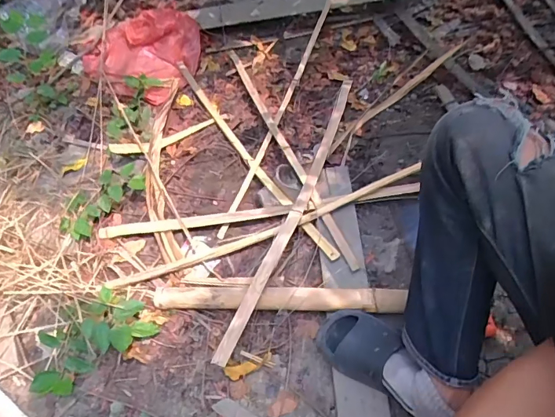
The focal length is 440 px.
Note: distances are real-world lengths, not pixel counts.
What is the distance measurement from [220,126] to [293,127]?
0.220 metres

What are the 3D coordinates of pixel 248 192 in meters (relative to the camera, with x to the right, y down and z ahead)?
(-0.075, -0.040, 1.151)

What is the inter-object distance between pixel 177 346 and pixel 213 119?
0.646 metres

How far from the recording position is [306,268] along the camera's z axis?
0.989 meters

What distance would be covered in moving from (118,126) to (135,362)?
0.670 meters

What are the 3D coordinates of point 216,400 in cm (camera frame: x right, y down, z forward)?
(-11.9, 37.4, 85.4)

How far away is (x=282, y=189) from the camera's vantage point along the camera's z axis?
3.503ft

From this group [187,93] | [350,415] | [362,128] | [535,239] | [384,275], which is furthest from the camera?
[187,93]

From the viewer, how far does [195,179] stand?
118.8 centimetres

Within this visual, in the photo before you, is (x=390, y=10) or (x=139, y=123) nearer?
(x=139, y=123)

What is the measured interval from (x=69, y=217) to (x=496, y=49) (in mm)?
1279

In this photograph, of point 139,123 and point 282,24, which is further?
point 282,24

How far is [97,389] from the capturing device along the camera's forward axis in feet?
2.901

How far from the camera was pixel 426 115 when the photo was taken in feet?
3.953

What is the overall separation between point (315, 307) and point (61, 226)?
64.3 centimetres

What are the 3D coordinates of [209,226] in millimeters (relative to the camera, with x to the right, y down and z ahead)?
(-164, 44, 1069)

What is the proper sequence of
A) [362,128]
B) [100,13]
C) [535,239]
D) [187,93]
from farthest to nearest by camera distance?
[100,13] > [187,93] > [362,128] > [535,239]

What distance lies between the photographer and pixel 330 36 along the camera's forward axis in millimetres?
1390

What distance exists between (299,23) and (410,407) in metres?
1.208

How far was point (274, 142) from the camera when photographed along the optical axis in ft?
3.825

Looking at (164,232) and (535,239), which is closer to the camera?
(535,239)

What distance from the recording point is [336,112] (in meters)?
1.236

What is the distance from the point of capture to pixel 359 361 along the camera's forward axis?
2.667 feet
